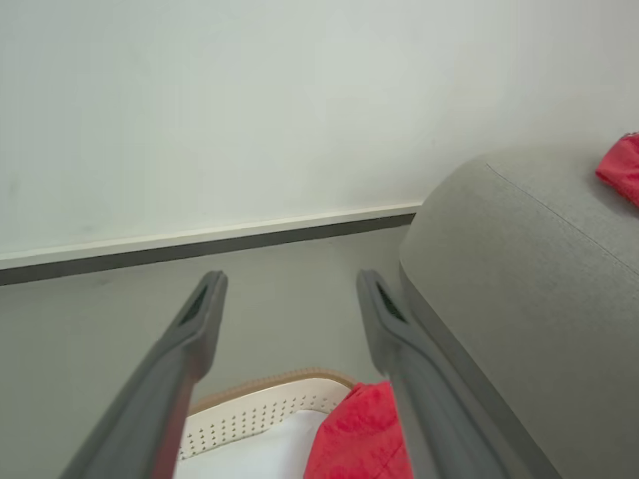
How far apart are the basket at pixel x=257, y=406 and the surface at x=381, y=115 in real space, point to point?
55.0 cm.
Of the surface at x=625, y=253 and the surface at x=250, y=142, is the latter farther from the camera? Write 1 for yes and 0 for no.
1
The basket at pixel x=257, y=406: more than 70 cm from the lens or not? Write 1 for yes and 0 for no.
0
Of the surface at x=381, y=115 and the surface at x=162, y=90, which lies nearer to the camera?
The surface at x=162, y=90.
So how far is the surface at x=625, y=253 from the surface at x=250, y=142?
51.8 cm.
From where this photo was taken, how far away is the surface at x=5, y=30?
33.2 cm.
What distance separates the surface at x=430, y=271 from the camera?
54.2 cm.
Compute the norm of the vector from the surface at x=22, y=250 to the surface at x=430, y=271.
69.0 cm.
